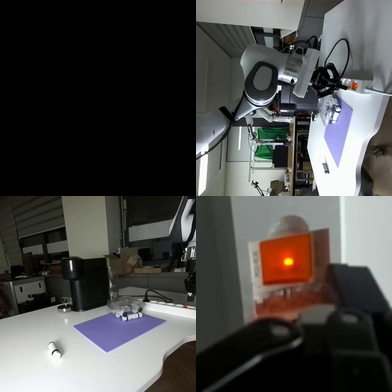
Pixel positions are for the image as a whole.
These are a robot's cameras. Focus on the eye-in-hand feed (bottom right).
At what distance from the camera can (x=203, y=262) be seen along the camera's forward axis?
0.234 meters

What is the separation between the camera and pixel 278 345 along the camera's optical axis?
0.117m

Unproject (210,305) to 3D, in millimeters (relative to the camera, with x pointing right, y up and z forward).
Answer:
(-41, -6, 245)

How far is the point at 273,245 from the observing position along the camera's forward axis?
0.653 feet

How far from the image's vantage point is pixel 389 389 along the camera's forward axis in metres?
0.097

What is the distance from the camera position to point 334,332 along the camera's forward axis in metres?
0.124

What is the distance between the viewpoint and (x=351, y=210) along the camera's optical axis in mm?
246

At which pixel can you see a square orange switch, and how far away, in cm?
[286,258], 20.4 cm

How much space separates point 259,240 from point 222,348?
0.282 feet

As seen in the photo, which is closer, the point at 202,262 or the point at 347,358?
the point at 347,358

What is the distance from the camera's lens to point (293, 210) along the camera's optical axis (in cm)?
19.1

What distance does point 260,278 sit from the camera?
204 millimetres

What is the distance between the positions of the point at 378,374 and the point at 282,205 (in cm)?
10.3

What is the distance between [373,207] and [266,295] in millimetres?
79

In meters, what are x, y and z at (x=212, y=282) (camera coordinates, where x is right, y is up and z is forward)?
(-0.039, 0.006, 0.240)

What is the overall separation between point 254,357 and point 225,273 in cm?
12.2
